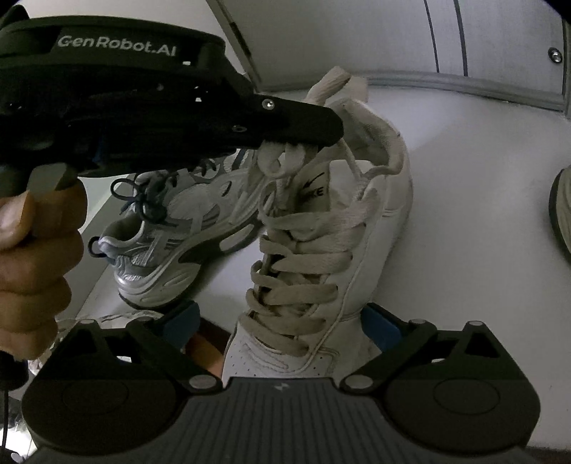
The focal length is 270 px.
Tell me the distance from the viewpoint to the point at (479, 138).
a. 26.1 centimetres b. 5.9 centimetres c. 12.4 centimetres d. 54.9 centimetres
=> a
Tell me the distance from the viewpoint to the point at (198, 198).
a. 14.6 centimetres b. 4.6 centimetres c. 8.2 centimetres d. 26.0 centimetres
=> d
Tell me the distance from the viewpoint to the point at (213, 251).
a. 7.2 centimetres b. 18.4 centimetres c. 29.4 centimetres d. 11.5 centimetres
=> c
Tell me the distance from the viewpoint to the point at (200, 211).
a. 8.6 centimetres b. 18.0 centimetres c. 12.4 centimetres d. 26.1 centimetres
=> d
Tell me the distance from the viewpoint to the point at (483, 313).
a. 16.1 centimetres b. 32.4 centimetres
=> a
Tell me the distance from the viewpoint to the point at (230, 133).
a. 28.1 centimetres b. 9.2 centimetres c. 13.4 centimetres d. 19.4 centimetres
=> b
